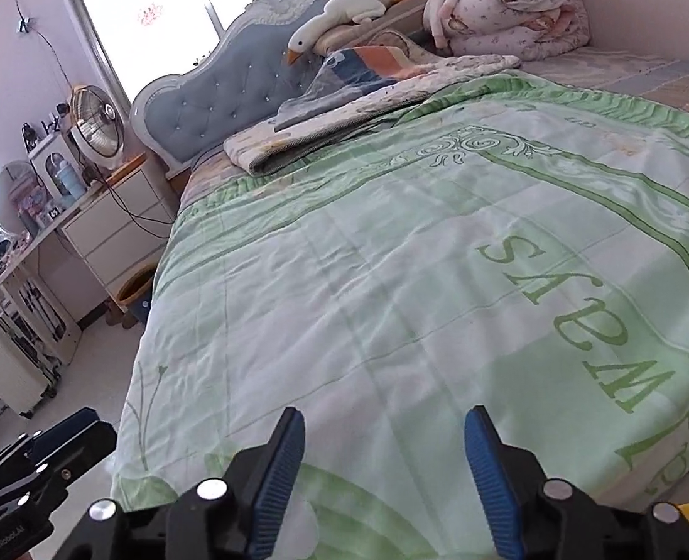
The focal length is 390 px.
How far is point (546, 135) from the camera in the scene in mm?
546

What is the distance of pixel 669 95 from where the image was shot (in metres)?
0.581

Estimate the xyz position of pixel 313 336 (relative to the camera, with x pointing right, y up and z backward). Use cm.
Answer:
(-2.9, -5.1, -35.1)

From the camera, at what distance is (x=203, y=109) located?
1.889m

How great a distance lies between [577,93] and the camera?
68.6 cm

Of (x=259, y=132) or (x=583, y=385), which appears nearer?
(x=583, y=385)

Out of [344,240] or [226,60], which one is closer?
[344,240]

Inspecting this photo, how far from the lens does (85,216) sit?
1688 mm

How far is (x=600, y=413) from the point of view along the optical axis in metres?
0.200

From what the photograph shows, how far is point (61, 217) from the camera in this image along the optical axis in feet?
5.454

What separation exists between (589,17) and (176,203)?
2.282 m

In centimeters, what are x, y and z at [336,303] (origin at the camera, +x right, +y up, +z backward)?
(-0.8, -2.3, -38.3)

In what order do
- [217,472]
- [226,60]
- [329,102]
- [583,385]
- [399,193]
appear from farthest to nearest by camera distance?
[226,60], [329,102], [399,193], [217,472], [583,385]

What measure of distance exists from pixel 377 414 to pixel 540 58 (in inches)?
59.52

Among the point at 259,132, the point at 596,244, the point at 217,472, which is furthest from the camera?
the point at 259,132

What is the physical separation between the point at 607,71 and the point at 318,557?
4.378ft

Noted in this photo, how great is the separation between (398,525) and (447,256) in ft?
0.847

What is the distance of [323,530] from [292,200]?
57.4 cm

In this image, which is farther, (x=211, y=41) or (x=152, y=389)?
(x=211, y=41)

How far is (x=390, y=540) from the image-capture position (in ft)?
0.628

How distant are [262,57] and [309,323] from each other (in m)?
2.007

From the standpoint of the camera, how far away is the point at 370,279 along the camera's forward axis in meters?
0.392

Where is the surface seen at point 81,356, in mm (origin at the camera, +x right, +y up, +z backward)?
(-1701, -431, -2025)
